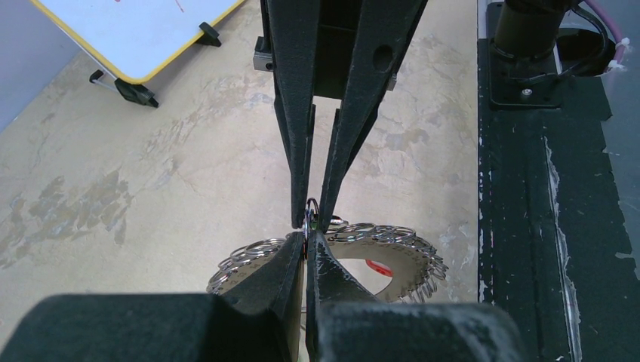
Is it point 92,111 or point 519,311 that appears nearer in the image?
point 519,311

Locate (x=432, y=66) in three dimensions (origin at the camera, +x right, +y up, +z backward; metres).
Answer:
(0.139, 0.151, -0.416)

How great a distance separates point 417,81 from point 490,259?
0.237 meters

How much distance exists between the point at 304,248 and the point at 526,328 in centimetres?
21.5

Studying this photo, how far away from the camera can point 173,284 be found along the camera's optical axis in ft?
1.035

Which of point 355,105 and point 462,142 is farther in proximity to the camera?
point 462,142

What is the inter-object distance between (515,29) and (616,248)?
9.58 inches

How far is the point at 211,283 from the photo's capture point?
17.0 centimetres

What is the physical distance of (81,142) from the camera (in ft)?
1.512

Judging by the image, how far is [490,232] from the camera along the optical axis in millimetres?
287

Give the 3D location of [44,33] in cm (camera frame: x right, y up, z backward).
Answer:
(-50.8, 27.2, -58.1)

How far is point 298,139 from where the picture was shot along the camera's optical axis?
0.439ft

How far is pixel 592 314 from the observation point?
0.774 ft

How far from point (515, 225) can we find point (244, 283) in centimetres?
27.5

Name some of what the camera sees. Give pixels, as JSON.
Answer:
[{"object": "red tag", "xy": [380, 267]}]

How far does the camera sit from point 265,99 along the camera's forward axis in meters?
0.439

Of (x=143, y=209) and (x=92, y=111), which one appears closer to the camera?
(x=143, y=209)

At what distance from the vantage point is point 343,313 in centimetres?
3.2
